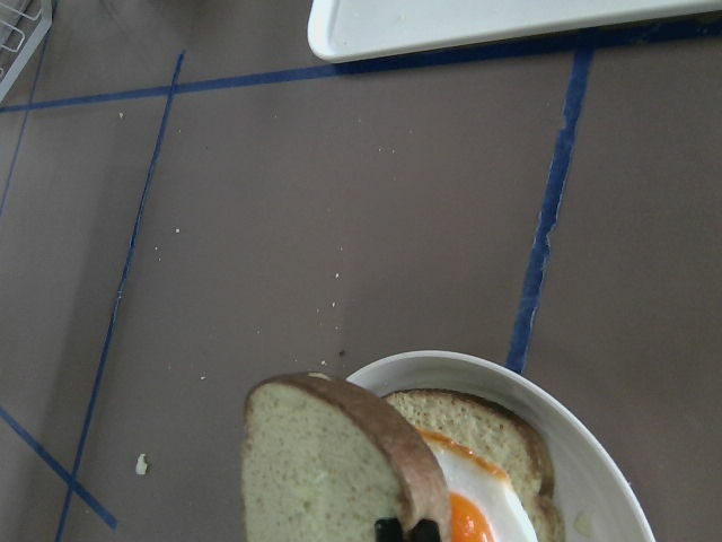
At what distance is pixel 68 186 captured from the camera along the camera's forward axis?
2.113 ft

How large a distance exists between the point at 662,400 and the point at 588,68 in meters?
0.166

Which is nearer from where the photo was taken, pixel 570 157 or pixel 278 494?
pixel 278 494

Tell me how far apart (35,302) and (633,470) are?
0.668 m

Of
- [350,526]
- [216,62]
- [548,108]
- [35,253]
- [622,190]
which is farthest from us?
[35,253]

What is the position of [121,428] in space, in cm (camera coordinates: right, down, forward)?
(-21.9, 14.5, 47.4)

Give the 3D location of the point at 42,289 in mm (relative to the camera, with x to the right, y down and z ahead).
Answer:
(-391, 25, 636)

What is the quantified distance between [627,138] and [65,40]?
0.785 meters

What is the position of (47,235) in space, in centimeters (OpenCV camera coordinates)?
(-39.5, -4.3, 65.5)

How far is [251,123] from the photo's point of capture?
1.428 feet

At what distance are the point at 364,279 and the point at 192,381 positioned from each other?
186 millimetres

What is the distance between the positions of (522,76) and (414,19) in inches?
3.67

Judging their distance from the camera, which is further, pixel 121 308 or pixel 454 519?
pixel 121 308

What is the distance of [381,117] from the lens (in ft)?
1.140

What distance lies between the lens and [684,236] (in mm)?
228

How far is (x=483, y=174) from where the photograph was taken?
0.294m

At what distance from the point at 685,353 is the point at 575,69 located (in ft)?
0.496

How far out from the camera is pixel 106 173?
58.5 centimetres

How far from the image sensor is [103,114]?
619 mm

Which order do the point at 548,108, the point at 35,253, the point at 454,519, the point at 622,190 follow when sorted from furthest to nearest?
1. the point at 35,253
2. the point at 548,108
3. the point at 622,190
4. the point at 454,519

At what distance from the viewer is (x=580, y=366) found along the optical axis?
0.802 feet

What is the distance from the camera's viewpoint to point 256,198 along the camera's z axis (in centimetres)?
41.4
